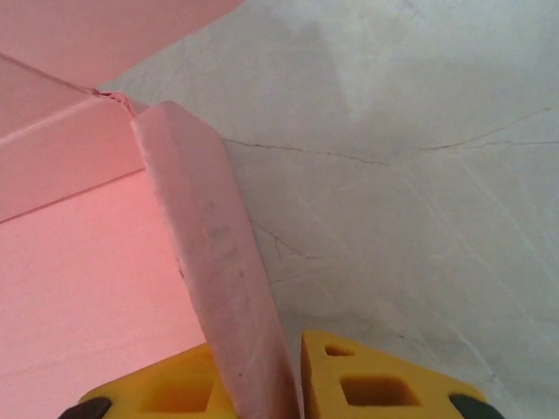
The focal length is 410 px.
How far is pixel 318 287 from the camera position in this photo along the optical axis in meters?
0.100

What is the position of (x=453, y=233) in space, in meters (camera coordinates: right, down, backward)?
(0.039, 0.005, -0.093)

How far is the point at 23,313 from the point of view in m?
0.118

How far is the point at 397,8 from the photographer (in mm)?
91

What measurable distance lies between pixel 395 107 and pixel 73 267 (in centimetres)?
9.5

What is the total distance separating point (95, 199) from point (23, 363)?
55 millimetres

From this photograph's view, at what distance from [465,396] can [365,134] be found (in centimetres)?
5.6

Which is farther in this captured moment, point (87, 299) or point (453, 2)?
point (87, 299)

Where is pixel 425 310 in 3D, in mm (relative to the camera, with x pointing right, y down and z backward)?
(33, 23, -96)

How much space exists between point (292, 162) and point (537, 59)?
5.7 cm

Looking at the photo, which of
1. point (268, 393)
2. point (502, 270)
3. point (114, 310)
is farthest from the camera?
point (114, 310)

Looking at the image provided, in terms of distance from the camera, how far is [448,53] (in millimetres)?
90

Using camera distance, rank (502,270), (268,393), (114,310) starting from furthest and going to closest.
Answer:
1. (114,310)
2. (502,270)
3. (268,393)

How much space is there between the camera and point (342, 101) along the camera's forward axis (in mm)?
95

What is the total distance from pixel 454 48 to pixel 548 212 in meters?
0.041

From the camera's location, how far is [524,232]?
90 mm

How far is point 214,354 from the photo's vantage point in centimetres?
6.3

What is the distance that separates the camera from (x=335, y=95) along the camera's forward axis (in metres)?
0.095

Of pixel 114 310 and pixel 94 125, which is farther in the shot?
pixel 114 310

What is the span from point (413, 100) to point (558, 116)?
1.17 inches

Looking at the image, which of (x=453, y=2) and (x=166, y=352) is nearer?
(x=453, y=2)

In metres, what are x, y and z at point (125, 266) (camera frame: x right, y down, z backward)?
(-0.041, 0.015, -0.111)

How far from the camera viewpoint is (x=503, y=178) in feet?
0.295
